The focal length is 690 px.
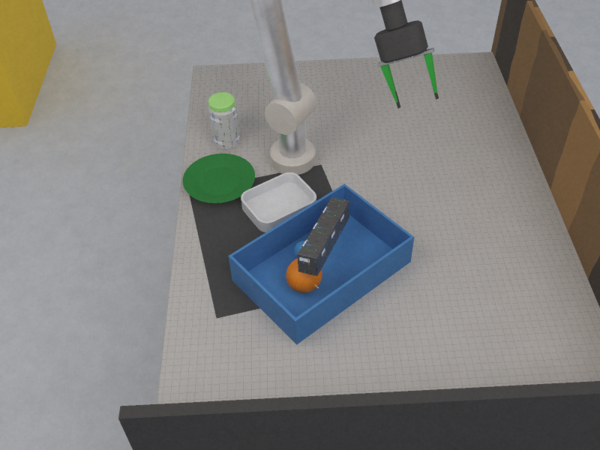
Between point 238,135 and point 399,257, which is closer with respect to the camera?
point 399,257

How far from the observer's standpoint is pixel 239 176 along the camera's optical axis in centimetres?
156.3

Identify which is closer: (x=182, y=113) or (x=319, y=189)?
(x=319, y=189)

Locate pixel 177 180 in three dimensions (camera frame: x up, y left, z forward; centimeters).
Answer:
(16.5, 45.4, 254.3)

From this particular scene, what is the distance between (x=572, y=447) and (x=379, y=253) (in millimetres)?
503

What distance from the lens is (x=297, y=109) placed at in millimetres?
1447

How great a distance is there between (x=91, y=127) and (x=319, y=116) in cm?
138.7

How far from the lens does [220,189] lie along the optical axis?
1537 mm

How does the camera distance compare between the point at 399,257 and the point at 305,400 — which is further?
the point at 399,257

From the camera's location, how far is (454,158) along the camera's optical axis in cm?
159.3

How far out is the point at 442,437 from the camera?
1.06 m

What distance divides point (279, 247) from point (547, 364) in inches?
21.79

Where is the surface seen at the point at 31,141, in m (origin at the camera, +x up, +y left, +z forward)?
(0.331, 1.065, 2.719)

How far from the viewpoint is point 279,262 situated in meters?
1.39

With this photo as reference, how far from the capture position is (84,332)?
2092 millimetres

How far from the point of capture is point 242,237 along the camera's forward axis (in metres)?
1.44

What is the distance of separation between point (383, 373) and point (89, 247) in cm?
142.0
